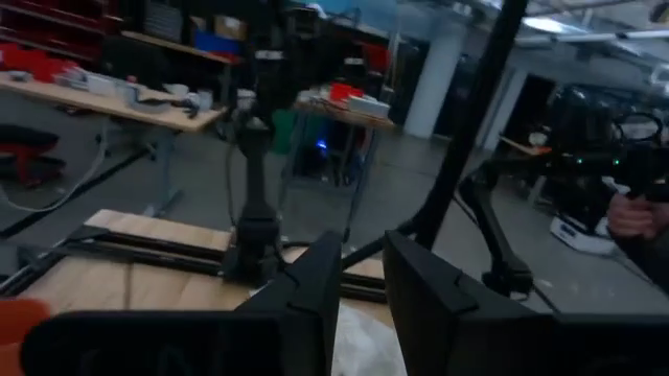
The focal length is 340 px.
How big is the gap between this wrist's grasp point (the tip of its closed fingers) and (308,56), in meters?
0.40

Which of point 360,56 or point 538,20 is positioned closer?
point 360,56

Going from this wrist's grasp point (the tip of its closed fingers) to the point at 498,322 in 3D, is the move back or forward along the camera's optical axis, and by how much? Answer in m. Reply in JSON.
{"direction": "back", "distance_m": 0.060}

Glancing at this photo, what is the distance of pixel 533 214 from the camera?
5021 millimetres

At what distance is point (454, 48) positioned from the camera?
5118mm

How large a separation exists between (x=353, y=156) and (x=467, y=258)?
1.50 metres

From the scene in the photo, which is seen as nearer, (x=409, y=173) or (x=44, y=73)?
(x=44, y=73)

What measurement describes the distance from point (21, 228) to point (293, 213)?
1.77 metres

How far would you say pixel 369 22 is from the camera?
4462mm

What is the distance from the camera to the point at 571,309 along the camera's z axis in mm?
2804

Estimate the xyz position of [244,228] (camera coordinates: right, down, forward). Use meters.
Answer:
(-0.189, 0.075, 0.686)

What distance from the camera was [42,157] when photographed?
2.55 meters

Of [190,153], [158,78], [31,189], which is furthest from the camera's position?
[190,153]

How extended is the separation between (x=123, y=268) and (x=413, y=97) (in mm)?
5267

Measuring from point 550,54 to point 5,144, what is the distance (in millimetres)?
6210

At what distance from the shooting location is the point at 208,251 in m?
0.80

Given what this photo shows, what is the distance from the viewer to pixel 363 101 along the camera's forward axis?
2476mm

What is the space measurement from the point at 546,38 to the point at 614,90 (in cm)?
127.2

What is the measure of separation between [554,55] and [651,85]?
139.2cm

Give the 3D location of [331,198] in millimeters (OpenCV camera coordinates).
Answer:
(-53, 76, 3438)

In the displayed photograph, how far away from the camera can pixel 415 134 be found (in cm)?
562.1

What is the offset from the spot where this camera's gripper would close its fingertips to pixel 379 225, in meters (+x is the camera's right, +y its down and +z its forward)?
(0.391, 0.296, 3.067)

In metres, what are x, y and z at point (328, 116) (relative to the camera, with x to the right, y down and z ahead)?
(-0.059, -0.532, 2.404)

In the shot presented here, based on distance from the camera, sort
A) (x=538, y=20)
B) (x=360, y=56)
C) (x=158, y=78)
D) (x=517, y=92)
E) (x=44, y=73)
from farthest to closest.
(x=517, y=92)
(x=538, y=20)
(x=158, y=78)
(x=44, y=73)
(x=360, y=56)

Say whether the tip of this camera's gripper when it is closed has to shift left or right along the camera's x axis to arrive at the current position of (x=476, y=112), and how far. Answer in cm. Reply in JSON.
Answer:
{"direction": "right", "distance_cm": 23.9}

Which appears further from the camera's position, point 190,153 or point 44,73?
point 190,153

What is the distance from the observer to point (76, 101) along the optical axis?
182.0cm
